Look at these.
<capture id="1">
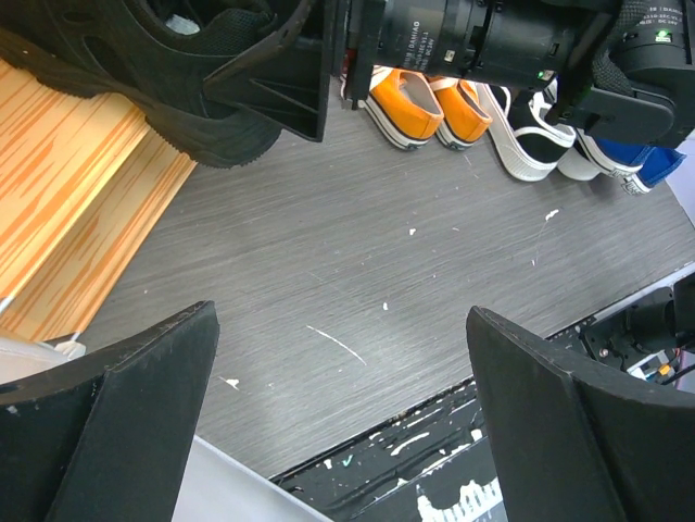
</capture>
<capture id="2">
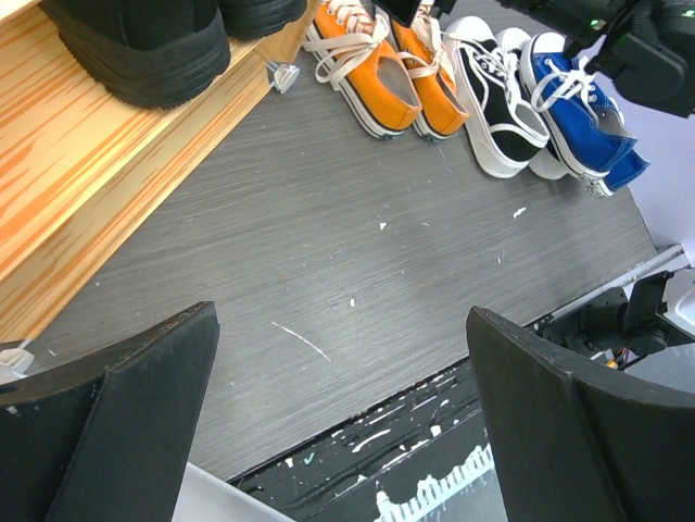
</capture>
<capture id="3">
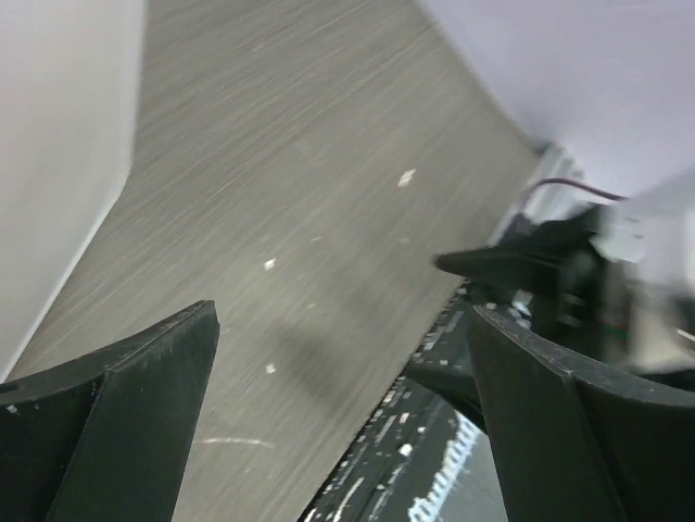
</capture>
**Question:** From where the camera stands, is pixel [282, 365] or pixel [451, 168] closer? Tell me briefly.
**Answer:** Pixel [282, 365].

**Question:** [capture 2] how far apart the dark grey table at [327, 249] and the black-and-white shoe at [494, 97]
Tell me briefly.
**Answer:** Roughly 0.32 metres.

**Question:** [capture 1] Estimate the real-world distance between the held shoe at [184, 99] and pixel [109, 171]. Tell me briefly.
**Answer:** About 0.09 metres, straight-line.

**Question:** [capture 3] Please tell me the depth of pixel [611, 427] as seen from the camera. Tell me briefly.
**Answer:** 0.07 metres or so.

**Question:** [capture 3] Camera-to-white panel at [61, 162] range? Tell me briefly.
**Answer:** Estimated at 0.38 metres.

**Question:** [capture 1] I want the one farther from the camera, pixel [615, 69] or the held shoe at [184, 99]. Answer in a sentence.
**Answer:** The held shoe at [184, 99] is further away.

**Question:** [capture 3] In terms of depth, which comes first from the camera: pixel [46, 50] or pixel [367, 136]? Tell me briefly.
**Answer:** Pixel [46, 50].

